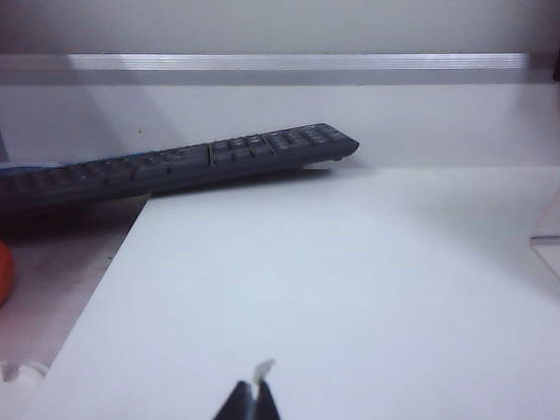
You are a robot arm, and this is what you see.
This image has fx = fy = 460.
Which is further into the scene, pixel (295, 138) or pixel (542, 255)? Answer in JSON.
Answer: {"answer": "pixel (295, 138)"}
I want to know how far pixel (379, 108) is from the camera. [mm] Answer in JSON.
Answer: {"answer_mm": 585}
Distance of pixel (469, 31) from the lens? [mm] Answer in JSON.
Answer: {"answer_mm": 570}
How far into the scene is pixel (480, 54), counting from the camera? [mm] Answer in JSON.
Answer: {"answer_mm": 568}
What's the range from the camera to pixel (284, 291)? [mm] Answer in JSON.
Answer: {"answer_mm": 315}
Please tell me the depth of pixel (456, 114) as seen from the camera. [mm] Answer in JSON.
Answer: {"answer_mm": 581}
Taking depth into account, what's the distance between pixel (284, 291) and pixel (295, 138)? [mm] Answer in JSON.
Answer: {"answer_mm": 237}
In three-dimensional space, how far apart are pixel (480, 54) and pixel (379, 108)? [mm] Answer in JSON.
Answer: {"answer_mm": 139}
